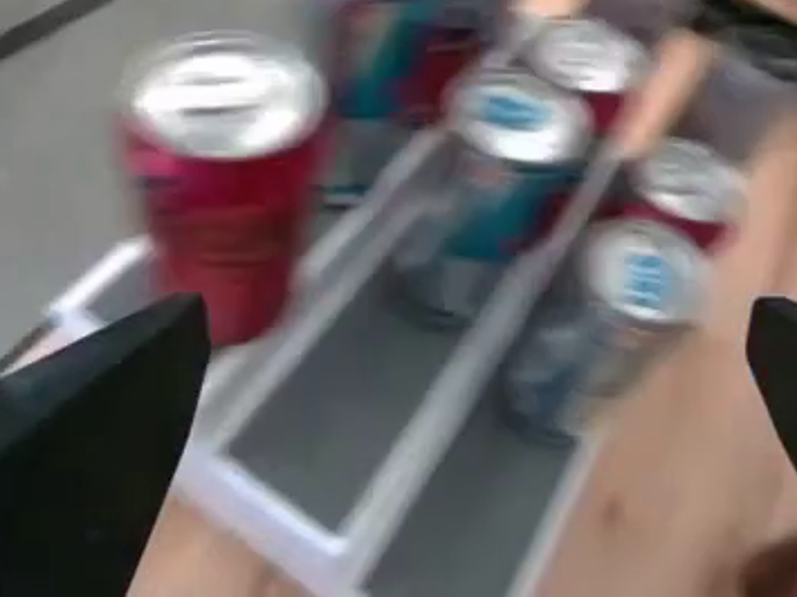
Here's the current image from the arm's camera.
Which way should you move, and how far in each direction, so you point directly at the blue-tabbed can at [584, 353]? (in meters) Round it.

right 0.06 metres and down 0.11 metres

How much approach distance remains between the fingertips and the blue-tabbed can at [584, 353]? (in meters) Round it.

about 0.17 metres

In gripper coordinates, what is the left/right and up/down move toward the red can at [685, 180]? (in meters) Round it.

right 0.12 metres and down 0.06 metres

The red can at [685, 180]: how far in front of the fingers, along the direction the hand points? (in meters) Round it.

about 0.24 metres

